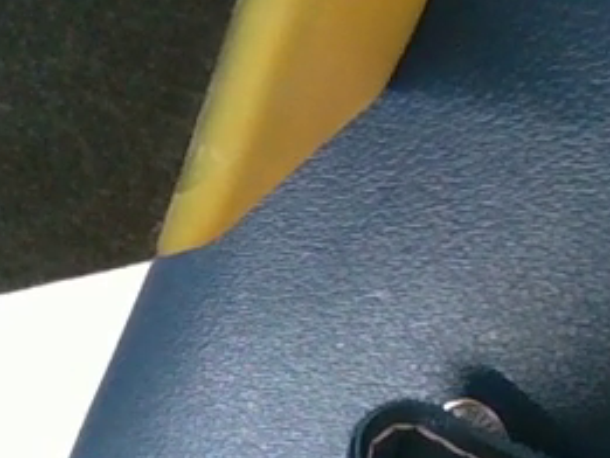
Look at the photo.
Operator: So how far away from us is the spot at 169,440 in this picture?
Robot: 13.0 centimetres
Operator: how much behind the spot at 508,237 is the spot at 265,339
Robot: 2.2 centimetres
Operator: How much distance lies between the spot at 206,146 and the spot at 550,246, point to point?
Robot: 4.1 centimetres
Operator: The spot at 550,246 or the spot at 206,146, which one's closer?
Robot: the spot at 206,146
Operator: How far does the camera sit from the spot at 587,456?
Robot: 9.2 centimetres
